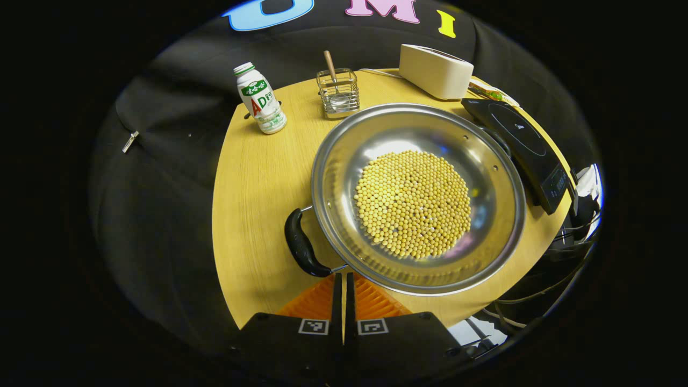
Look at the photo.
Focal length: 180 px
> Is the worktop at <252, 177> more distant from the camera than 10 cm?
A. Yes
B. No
A. Yes
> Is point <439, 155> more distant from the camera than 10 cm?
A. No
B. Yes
B. Yes
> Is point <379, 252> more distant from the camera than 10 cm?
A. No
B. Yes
B. Yes
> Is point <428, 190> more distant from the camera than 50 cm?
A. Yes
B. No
B. No
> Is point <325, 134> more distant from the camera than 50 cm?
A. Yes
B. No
B. No
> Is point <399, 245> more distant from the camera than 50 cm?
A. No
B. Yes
A. No
